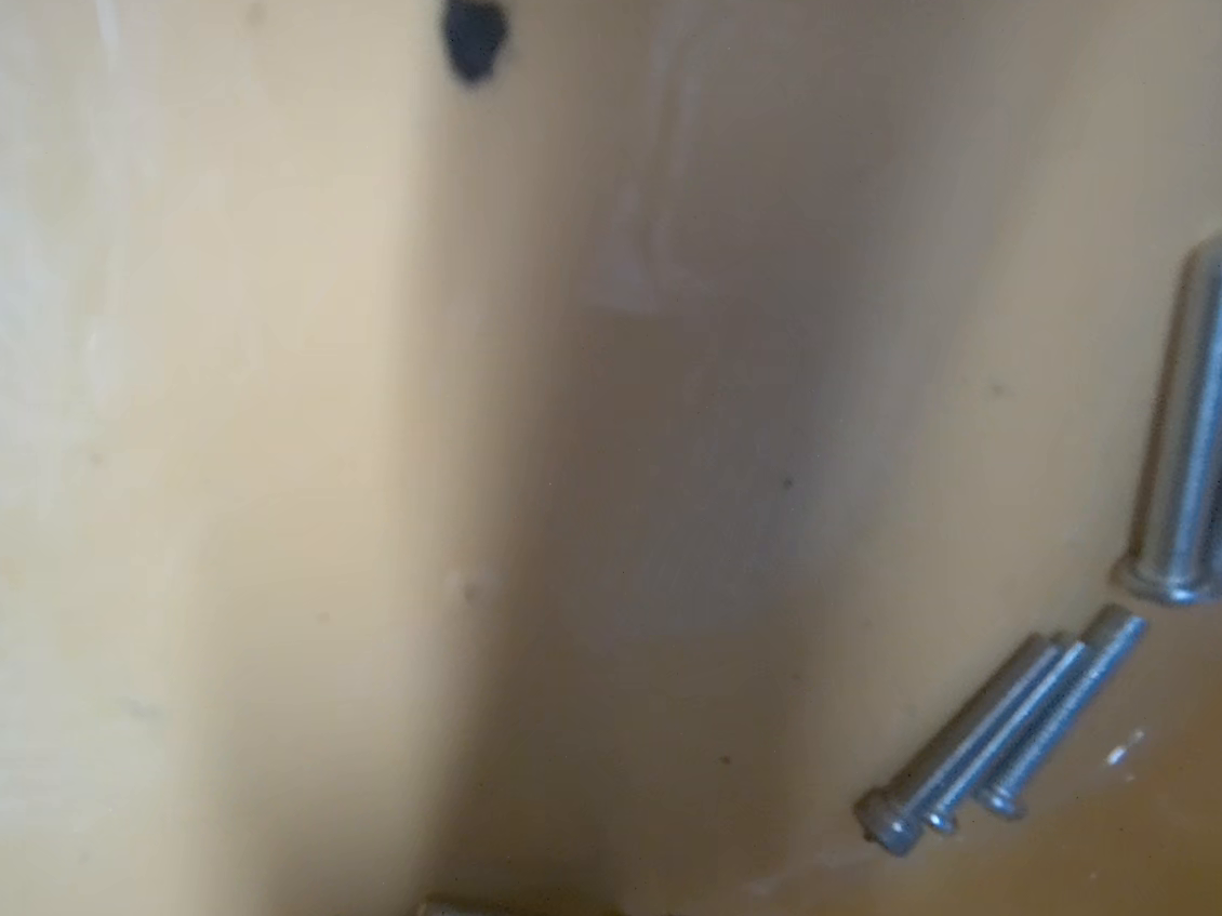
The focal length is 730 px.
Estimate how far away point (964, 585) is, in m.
0.090
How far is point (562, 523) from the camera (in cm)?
7.2
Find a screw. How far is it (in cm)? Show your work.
Pixel: (1112, 637)
Edges: (994, 811), (1129, 611)
Size in the image = √((1129 - 994)² + (811 - 611)²) = 241 px
Physical size ≈ 3.1 cm
Distance from the camera = focal length × physical size / size in the image = 730 × 3.1 / 241 = 9.4 cm
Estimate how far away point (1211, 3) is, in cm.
6.6
